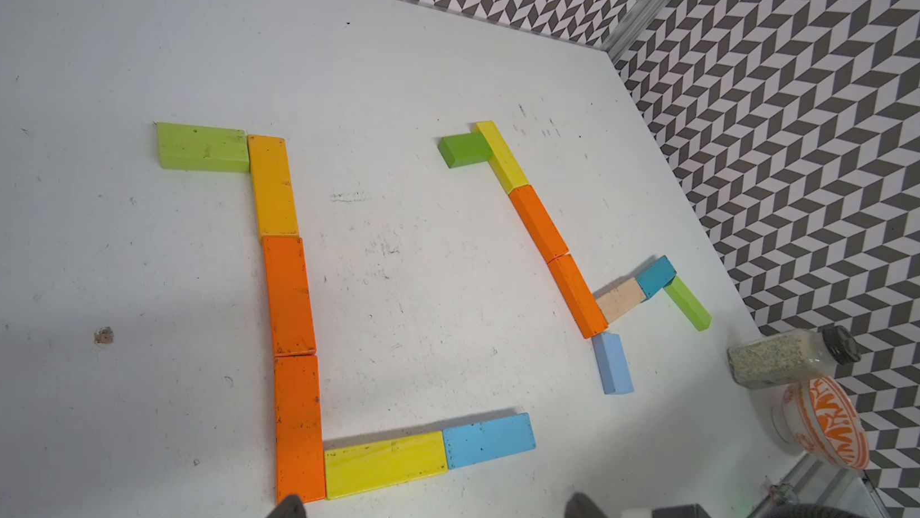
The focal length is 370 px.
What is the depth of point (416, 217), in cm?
37.5
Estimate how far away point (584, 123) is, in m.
0.605
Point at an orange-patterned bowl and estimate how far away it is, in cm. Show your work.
Position in the image: (826, 419)
Endpoints: (807, 451), (849, 399)
Size in pixels = sqrt((849 - 807)^2 + (451 - 399)^2) = 67 px
Physical size: about 7.9 cm
Depth = focal length * physical size / size in pixels = 370 * 7.9 / 67 = 43.6 cm
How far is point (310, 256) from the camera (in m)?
0.312
